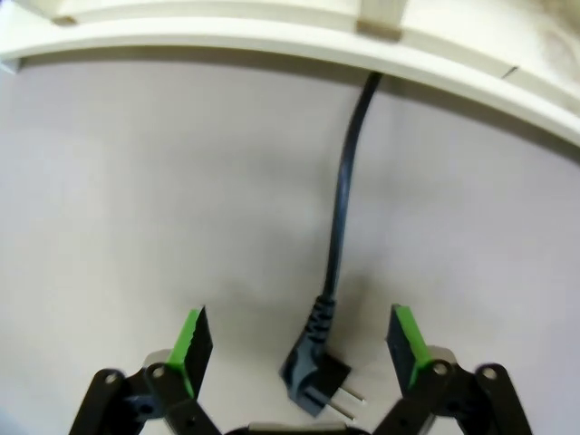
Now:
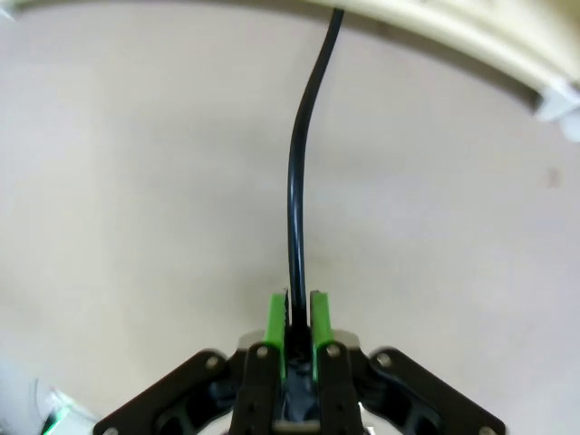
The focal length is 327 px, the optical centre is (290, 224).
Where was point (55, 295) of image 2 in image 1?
[80, 382]
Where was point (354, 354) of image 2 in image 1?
on the gripper
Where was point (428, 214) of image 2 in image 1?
[485, 311]
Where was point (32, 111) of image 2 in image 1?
[40, 187]
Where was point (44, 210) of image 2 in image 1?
[62, 298]
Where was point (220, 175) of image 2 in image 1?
[255, 279]
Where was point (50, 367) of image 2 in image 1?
out of view
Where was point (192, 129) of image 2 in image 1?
[220, 225]
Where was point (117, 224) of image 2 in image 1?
[142, 323]
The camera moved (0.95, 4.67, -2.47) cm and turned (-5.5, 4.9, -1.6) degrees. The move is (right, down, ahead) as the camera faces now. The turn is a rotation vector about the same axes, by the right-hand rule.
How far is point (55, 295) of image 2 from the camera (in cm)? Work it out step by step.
In image 1: (80, 382)
Lens distortion: too large to triangulate
Depth ≈ 24.0 cm
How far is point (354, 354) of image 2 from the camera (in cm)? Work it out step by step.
In image 1: it moves with the camera, so can't triangulate
Depth ≈ 10.6 cm
